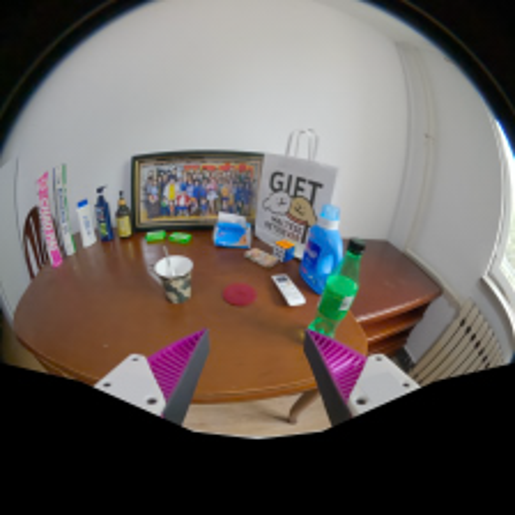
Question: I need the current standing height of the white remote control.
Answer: 26 millimeters

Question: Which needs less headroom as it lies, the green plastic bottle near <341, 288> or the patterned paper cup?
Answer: The patterned paper cup

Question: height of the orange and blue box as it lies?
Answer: 61 millimeters

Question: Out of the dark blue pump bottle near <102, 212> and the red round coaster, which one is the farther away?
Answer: The dark blue pump bottle

